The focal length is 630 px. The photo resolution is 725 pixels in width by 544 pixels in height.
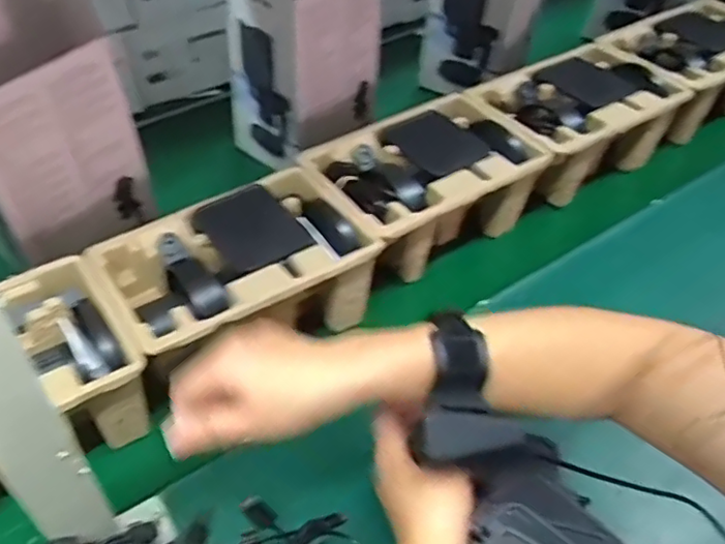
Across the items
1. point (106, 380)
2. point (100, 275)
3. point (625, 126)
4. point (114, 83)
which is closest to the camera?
point (106, 380)

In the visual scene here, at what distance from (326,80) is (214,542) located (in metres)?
0.501

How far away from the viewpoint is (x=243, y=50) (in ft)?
2.346

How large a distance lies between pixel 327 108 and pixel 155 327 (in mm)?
364

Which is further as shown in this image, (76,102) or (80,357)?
(76,102)

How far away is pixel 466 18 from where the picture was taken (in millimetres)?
838

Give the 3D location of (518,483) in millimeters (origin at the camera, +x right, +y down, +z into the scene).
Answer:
(117, 161, 492)

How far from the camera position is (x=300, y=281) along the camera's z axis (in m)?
0.513

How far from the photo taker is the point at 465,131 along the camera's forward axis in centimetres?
67.6

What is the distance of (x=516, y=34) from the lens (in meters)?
0.871

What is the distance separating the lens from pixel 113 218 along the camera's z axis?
642 mm

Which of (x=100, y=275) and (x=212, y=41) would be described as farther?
(x=212, y=41)

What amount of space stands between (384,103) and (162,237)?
477 mm

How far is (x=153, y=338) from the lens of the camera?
1.546 ft

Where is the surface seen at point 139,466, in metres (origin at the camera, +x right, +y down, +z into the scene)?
(-0.189, 0.165, 0.516)

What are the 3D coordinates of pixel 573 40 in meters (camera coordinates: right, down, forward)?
(0.385, -0.427, 1.209)

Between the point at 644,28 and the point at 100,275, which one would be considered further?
the point at 644,28

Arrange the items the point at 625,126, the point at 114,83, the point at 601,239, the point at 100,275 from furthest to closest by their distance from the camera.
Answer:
the point at 601,239 > the point at 625,126 > the point at 114,83 > the point at 100,275

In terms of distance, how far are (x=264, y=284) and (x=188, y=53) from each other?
47.9 centimetres

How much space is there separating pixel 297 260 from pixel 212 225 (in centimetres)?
9.5

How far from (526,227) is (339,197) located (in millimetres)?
304

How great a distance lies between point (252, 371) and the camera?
384 millimetres

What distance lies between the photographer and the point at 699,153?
824 millimetres
